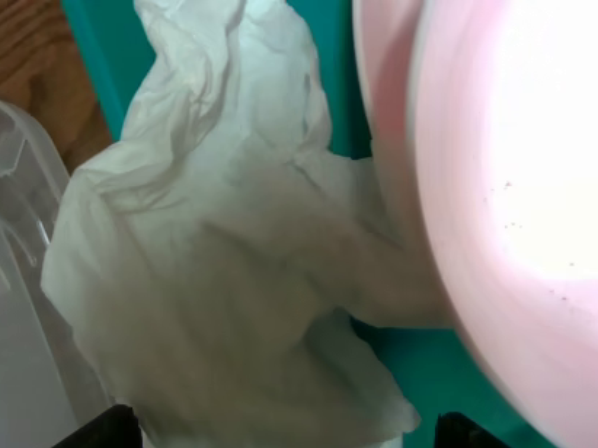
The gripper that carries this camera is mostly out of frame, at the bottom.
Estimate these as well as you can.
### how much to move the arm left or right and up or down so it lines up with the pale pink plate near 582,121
right by 6.4 centimetres, then up by 5.5 centimetres

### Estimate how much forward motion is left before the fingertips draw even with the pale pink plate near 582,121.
3.3 centimetres

